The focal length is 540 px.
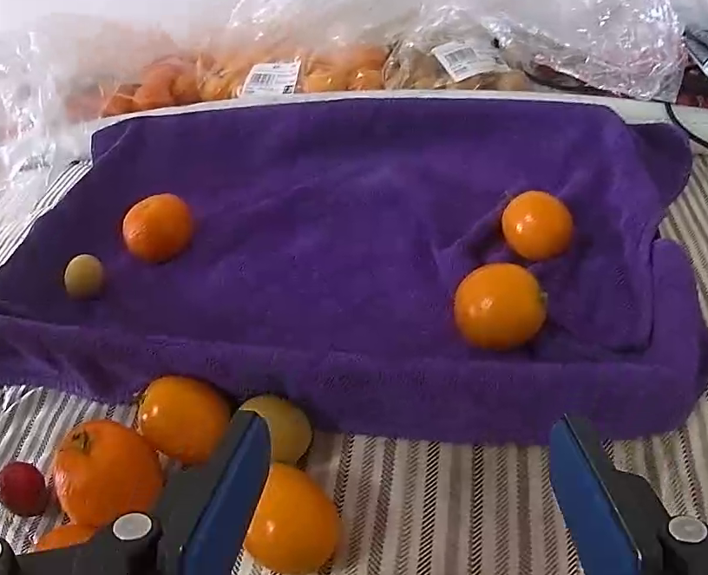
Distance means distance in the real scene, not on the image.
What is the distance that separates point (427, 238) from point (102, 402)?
6.77 inches

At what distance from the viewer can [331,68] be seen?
0.385m

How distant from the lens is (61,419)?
8.59 inches

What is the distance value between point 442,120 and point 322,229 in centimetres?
10.5

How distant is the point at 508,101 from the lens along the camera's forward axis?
11.85 inches

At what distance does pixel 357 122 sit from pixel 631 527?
294 mm

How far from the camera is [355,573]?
15.4 centimetres

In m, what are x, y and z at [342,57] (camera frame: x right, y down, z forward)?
(-0.012, -0.179, 0.391)

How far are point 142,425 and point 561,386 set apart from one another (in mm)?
146

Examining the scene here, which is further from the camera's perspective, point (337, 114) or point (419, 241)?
point (337, 114)

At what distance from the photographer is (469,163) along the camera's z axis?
29.9 centimetres

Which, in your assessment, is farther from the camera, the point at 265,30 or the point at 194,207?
the point at 265,30

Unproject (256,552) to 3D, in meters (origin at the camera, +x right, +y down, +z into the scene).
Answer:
(-0.031, 0.080, 0.146)

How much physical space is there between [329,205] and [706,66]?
0.911 feet

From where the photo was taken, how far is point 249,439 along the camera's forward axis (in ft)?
0.338

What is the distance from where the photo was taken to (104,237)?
30.2 centimetres

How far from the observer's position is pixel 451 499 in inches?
6.66

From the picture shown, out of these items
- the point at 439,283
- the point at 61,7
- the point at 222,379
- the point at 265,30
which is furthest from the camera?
the point at 61,7

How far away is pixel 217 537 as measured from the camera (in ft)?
0.267

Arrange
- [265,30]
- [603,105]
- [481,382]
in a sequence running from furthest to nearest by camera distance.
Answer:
[265,30], [603,105], [481,382]

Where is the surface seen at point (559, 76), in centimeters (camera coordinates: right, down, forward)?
(15.6, -16.4, 36.9)

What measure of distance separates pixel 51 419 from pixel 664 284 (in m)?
0.274

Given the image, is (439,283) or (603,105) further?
(603,105)
